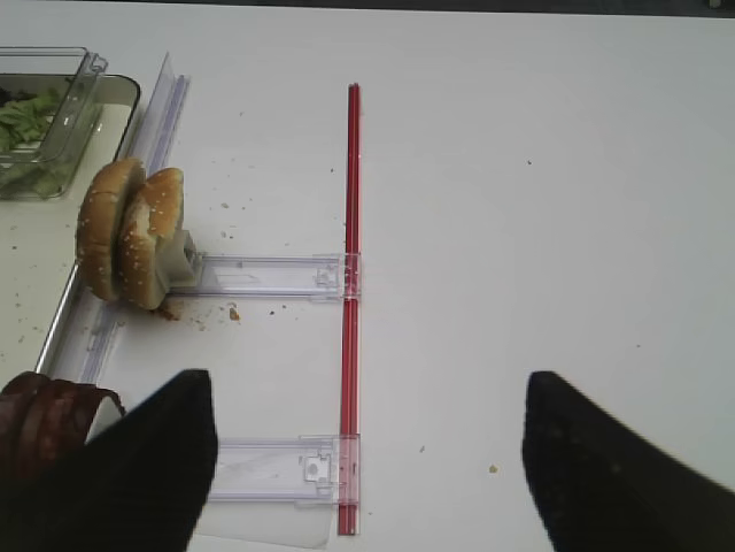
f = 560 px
Given the point at [439, 399] and the point at [173, 393], return the one closer to the camera.
Answer: It's the point at [173, 393].
For this image, determine the depth of the point at [621, 506].
Answer: Somewhere near 7.8 cm.
I need to know if the point at [504, 78] is closer than 100 cm to the camera.
Answer: yep
Tell me the distance from the camera to the point at [383, 500].
Answer: Estimated at 31.8 cm.
Depth reading at the point at [151, 190]?
Answer: Approximately 34.1 cm.
Any idea how far the point at [151, 190] is from the point at [277, 201]?
Answer: Straight line: 12.3 cm.
Compute the depth of the point at [277, 201] in camera coordinates.
Answer: Estimated at 45.0 cm.
Estimate the true distance between the point at [173, 393] and the point at [621, 506].
Answer: Approximately 7.5 cm.
